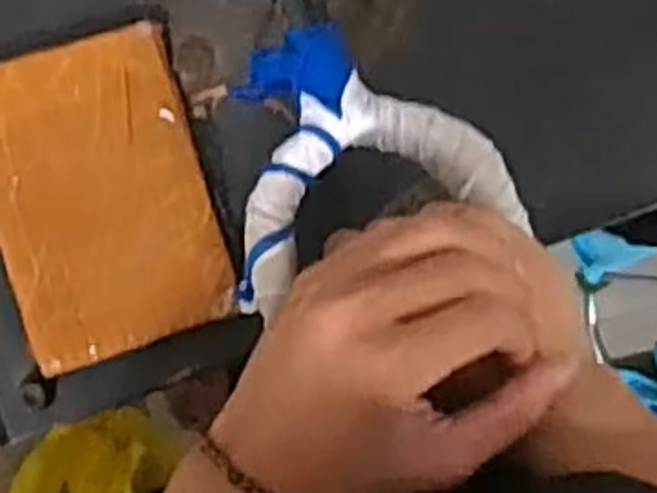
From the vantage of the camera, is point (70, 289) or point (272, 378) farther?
point (70, 289)

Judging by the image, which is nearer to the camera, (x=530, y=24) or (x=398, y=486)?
(x=398, y=486)

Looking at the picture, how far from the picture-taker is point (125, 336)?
20.12 inches

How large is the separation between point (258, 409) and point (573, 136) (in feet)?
0.813

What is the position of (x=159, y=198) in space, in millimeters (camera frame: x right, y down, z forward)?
(-84, -24, 511)

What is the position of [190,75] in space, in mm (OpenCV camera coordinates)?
(-69, -86, 518)

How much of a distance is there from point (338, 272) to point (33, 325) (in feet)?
0.655

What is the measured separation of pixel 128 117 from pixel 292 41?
106 millimetres

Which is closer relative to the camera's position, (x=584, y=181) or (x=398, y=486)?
(x=398, y=486)

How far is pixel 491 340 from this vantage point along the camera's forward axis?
37.3 cm

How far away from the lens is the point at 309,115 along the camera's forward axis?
442 mm

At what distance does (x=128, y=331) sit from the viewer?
512 mm

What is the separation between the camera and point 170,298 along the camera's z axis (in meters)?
0.514

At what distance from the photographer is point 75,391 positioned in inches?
20.30

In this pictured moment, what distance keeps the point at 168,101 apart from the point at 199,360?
5.18 inches

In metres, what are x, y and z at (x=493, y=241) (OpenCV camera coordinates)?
(0.063, -0.002, 0.398)

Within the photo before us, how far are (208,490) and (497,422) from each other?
11.0 cm

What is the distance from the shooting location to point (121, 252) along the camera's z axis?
51.1 cm

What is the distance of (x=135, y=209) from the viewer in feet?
1.676

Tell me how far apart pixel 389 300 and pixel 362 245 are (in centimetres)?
2.7

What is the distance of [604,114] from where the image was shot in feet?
1.769
